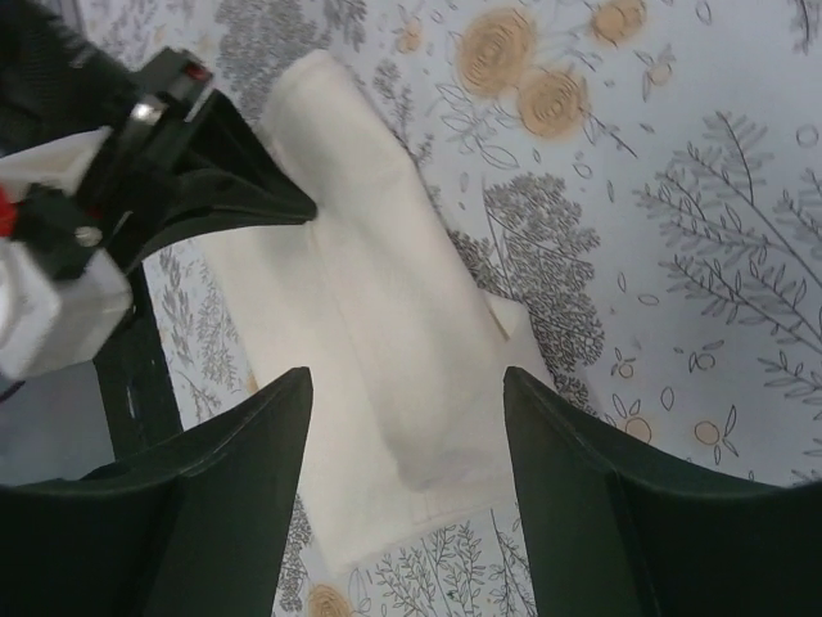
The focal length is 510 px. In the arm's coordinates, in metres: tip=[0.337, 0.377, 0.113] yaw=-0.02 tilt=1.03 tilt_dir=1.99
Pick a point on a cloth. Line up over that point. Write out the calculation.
Cloth: at (364, 296)
Where the gripper would land: (529, 360)
Gap right in the image ≈ -0.093 m
Gap up in the image ≈ 0.031 m
Image right, in the arm's axes = (cos(yaw), sin(yaw)) = (cos(-0.02), sin(-0.02)) = (1.000, -0.020)
Image up, in the arm's axes = (-sin(yaw), cos(yaw)) = (0.020, 1.000)
Move = gap right × image right + gap up × image up = -0.093 × (1.000, -0.020) + 0.031 × (0.020, 1.000) = (-0.092, 0.033) m
Target = tip + move = (0.337, 0.377) + (-0.092, 0.033) = (0.245, 0.410) m
Length of the move = √((-0.092)² + 0.033²) = 0.098 m
Lined up to begin with (within 0.02 m)? 0.098 ≥ 0.02, so no
